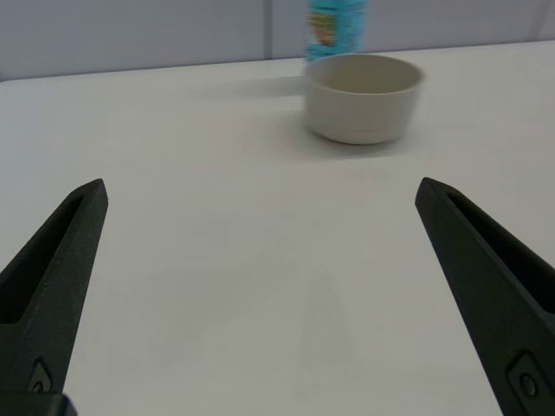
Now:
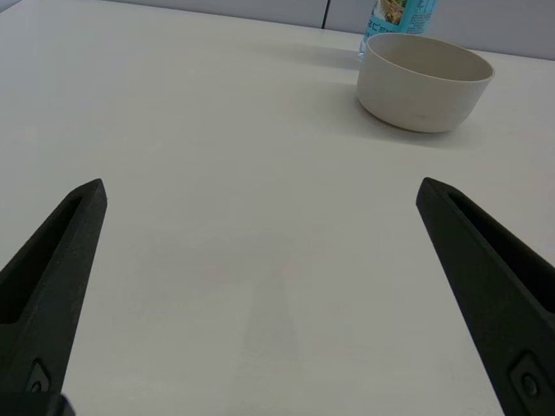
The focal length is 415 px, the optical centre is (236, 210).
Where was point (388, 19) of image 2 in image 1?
[322, 43]
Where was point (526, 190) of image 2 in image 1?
[477, 180]
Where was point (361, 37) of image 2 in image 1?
[302, 61]
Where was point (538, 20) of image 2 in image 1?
[462, 13]
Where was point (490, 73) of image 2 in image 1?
[422, 78]
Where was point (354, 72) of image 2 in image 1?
[301, 97]
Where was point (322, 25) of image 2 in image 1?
[265, 56]
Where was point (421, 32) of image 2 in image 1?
[355, 48]
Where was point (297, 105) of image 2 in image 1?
[252, 141]
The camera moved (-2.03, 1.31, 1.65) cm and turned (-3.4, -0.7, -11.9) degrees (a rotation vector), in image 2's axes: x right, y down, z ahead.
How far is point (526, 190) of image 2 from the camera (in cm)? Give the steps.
In image 1: (477, 180)
Lens distortion: small
With the camera's turn undone = (477, 180) rotated by (3.4, 0.7, 11.9) degrees = (488, 207)
Shift in x = 488 - 526 = -38 px
Pixels from centre = 488 - 236 = 252 px
Depth = (focal length · move right - pixels from centre · move ahead) / shift = (415 · (-2.03) - 252 · 1.65) / (-38) = (-842.45 - 415.8) / (-38) = -1258.25 / (-38) = 33.1 cm
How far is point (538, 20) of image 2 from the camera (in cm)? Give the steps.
In image 1: (462, 13)
Lens distortion: small
With the camera's turn undone = (462, 13) rotated by (3.4, 0.7, 11.9) degrees = (515, 34)
Shift in x = 515 - 538 = -23 px
Pixels from centre = 515 - 236 = 279 px
Depth = (focal length · move right - pixels from centre · move ahead) / shift = (415 · (-2.03) - 279 · 1.65) / (-23) = (-842.45 - 460.35) / (-23) = -1302.8 / (-23) = 56.6 cm
